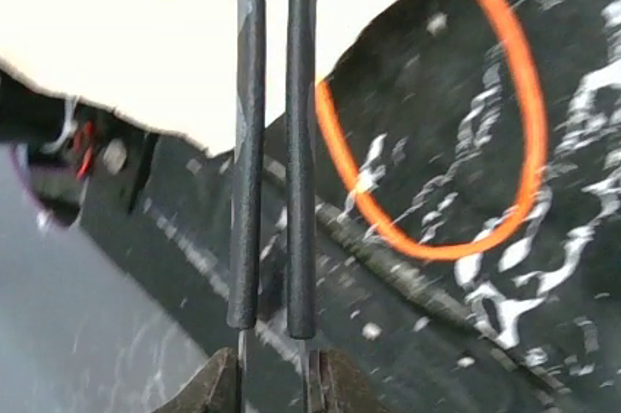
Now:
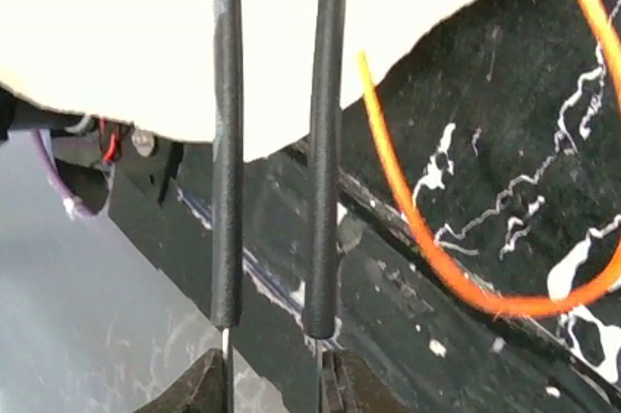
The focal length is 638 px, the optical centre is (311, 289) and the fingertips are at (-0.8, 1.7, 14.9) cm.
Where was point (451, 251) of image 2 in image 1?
[384, 242]
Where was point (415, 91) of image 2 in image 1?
[352, 107]
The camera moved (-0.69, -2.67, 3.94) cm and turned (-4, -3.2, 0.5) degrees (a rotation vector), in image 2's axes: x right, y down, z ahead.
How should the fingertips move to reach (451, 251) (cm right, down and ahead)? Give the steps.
In image 1: (384, 242)
Lens distortion: small
With the camera's turn undone = (384, 242) rotated by (4, 3.2, -0.5) degrees = (420, 196)
Parallax in y = 196 - 251 = -55 px
Pixels from centre = 196 - 289 = -93 px
Depth = (focal length * move down - pixels from centre * move ahead) / parallax = (638 * (-2.67) - (-93) * 3.94) / (-55) = (-1703.46 - (-366.42)) / (-55) = -1337.04 / (-55) = 24.3 cm
Right of the camera = (x - centre x) * depth / focal length = (451 - 311) * 24.3 / 638 = 5.3 cm
Down from the camera = (y - centre y) * depth / focal length = (251 - 289) * 24.3 / 638 = -1.4 cm
Offset = (right, down, depth) - fingertips = (5.3, -1.4, 24.3) - (-0.8, 1.7, 14.9) = (6.1, -3.1, 9.4) cm
Would closing now pinch that exact spot? no
